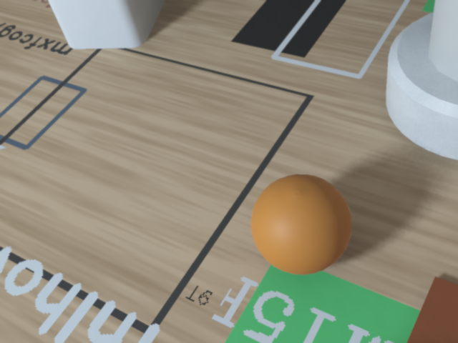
What depth does the camera see the ball seen at x=301, y=224 at?
[A] 0.212 meters [B] 0.113 meters
Answer:
A
which of the spot at pixel x=411, y=15 and the spot at pixel x=424, y=28 does the camera see from farther away
[A] the spot at pixel x=424, y=28 [B] the spot at pixel x=411, y=15
Answer:
B
Report the depth value at the spot at pixel x=106, y=25.
[A] 0.255 meters [B] 0.368 meters [C] 0.529 meters
Answer:
B
Distance of the spot at pixel x=315, y=234 from the lens?
[A] 0.066 meters [B] 0.118 meters [C] 0.382 meters [D] 0.212 meters
Answer:
D
how far away is the spot at pixel x=426, y=8 from the camera in this shot
[A] 0.101 meters [B] 0.055 meters [C] 0.189 meters [D] 0.352 meters
Answer:
D
